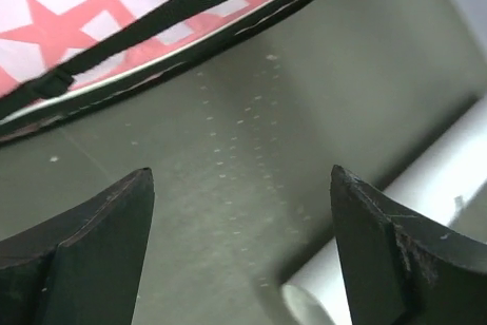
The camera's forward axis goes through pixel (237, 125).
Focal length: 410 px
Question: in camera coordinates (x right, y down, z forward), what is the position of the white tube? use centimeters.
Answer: (22.0, 4.2, 41.2)

